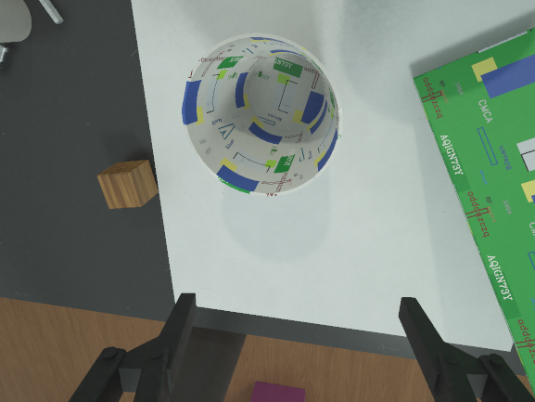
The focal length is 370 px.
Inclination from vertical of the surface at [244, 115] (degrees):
11
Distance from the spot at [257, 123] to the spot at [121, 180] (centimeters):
10.5
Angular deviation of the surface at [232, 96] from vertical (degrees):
10
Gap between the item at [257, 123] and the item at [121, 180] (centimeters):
8.8
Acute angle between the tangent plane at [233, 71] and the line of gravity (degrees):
10
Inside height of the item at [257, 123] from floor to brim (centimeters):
7.1
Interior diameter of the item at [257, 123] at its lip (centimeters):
7.3
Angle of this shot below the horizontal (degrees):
60
